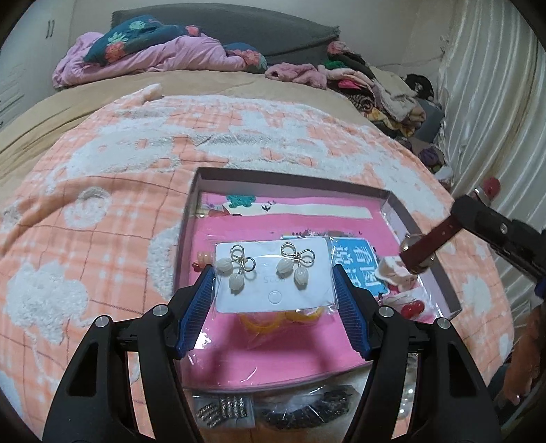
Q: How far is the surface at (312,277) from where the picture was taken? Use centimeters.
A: About 11.2 centimeters.
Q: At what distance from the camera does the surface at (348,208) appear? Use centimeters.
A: About 30.7 centimeters.
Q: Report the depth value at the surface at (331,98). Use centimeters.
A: About 104.1 centimeters.
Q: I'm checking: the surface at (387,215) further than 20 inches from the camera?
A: No.
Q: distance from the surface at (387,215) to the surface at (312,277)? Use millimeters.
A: About 271 millimeters.
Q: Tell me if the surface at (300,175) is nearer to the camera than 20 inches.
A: Yes.
